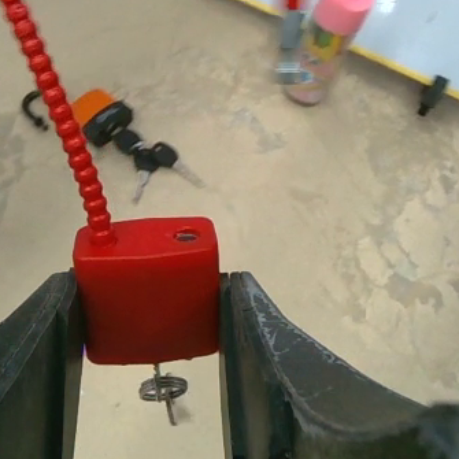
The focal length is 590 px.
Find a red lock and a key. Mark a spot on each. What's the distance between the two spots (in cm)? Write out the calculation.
Red lock: at (144, 276), depth ≈ 12.9 cm
Key: at (165, 155), depth ≈ 49.9 cm
Gap in the image plane ≈ 4.6 cm
Depth gap = 49.9 - 12.9 = 37.0 cm
Straight-line distance = √(gap in the image plane² + depth gap²) = √(4.6² + 37.0²) = 37.3 cm
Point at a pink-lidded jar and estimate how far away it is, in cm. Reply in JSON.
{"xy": [343, 7], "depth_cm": 46.7}
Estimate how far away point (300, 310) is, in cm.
45.1
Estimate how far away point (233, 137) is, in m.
0.53
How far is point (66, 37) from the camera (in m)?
0.57
